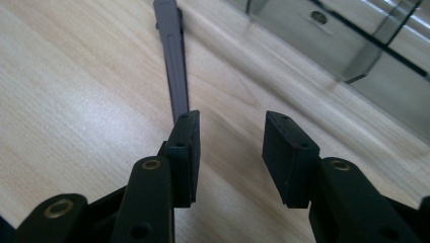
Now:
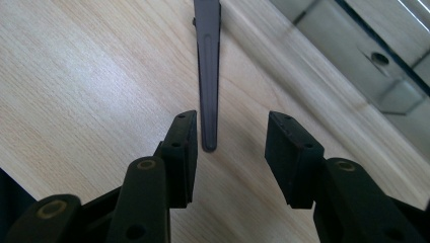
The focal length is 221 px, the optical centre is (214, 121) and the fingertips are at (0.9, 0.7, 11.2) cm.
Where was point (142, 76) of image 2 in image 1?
[114, 83]
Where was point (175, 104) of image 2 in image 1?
[148, 105]
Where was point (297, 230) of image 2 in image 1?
[300, 233]
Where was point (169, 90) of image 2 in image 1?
[141, 92]
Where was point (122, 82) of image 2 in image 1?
[96, 91]
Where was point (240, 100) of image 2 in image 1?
[210, 93]
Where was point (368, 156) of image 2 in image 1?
[348, 134]
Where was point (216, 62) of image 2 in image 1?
[181, 59]
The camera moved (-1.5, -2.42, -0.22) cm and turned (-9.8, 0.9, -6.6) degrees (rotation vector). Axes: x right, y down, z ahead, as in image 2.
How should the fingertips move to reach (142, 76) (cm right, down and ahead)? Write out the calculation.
Same point in image 1: (114, 83)
Lens distortion: small
Corrected for the turn = (114, 83) rotated by (9.8, -0.9, 6.6) degrees = (112, 30)
Shift in y = 30 - 76 = -46 px
Pixels from centre = 30 - 121 = -91 px
Depth = (focal length × move down - pixels from centre × move ahead) / shift = (221 × (-2.42) - (-91) × (-0.22)) / (-46) = (-534.82 - 20.02) / (-46) = -554.84 / (-46) = 12.1 cm
Right of the camera = (x - centre x) × depth / focal length = (142 - 214) × 12.1 / 221 = -3.9 cm
Down from the camera = (y - centre y) × depth / focal length = (76 - 121) × 12.1 / 221 = -2.5 cm
Offset = (right, down, depth) - fingertips = (-3.9, -2.5, 12.1) - (0.9, 0.7, 11.2) = (-4.8, -3.2, 0.9) cm
Is that point where the fingertips would close? no
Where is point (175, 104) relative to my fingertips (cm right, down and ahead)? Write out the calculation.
Same point in image 1: (148, 105)
Lens distortion: small
Corrected for the turn = (148, 105) rotated by (9.8, -0.9, 6.6) degrees = (147, 58)
Shift in y = 58 - 104 = -46 px
Pixels from centre = 58 - 121 = -63 px
Depth = (focal length × move down - pixels from centre × move ahead) / shift = (221 × (-2.42) - (-63) × (-0.22)) / (-46) = (-534.82 - 13.86) / (-46) = -548.68 / (-46) = 11.9 cm
Right of the camera = (x - centre x) × depth / focal length = (175 - 214) × 11.9 / 221 = -2.1 cm
Down from the camera = (y - centre y) × depth / focal length = (104 - 121) × 11.9 / 221 = -0.9 cm
Offset = (right, down, depth) - fingertips = (-2.1, -0.9, 11.9) - (0.9, 0.7, 11.2) = (-3.0, -1.6, 0.7) cm
Is that point where the fingertips would close? maybe
